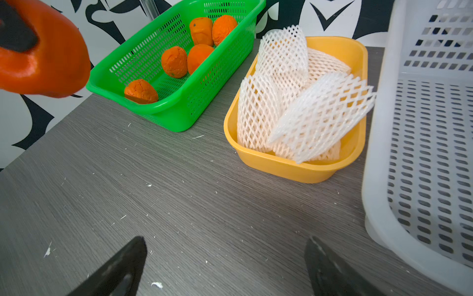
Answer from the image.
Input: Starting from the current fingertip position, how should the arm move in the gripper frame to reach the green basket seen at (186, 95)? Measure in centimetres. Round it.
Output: Left 7 centimetres; up 4 centimetres; forward 21 centimetres
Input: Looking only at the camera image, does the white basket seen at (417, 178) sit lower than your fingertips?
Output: No
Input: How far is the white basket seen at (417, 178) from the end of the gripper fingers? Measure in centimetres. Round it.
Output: 25 centimetres
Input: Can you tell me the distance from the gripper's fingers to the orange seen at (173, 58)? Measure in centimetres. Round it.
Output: 40 centimetres
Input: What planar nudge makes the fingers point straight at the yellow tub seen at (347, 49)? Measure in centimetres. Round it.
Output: Right 19 centimetres; up 10 centimetres
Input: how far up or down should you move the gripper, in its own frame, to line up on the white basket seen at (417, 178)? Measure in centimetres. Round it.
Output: Down 3 centimetres
